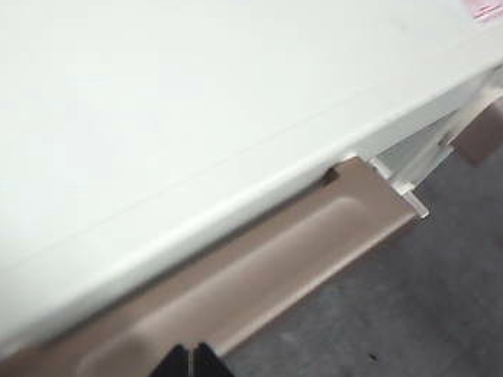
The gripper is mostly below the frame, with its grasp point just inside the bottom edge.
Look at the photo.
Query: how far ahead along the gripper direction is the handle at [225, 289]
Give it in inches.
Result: 1.8 in.
